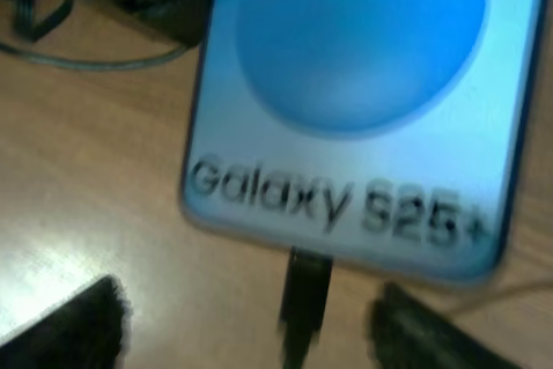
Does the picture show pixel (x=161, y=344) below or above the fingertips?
Below
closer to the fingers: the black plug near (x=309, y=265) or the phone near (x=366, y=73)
Nearer: the black plug
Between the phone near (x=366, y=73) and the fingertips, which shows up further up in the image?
The phone near (x=366, y=73)
